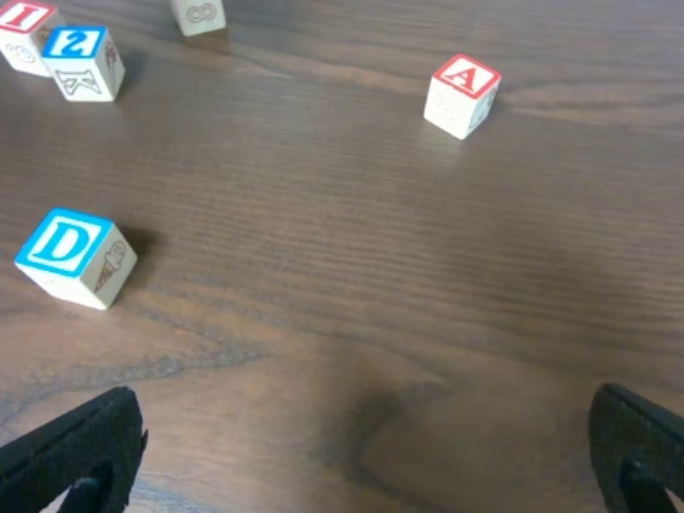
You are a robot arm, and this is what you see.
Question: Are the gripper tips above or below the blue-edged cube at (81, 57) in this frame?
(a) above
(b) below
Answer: (b)

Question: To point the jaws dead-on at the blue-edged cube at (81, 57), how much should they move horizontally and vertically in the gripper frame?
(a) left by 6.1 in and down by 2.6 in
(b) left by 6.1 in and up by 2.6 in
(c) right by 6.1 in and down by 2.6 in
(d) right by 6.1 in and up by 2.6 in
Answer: (b)

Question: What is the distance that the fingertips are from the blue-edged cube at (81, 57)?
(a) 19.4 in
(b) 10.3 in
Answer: (b)

